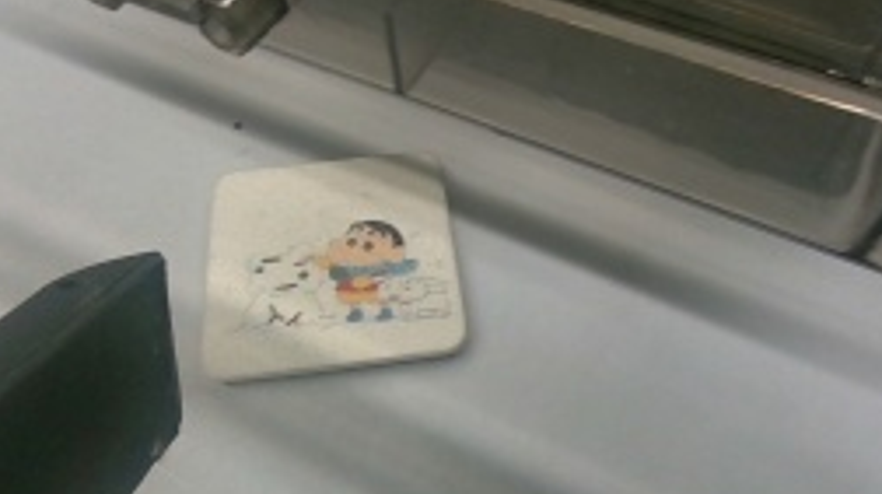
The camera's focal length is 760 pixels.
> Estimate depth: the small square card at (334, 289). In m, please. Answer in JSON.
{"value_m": 0.173}
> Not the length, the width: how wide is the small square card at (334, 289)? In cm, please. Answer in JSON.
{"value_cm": 5.6}
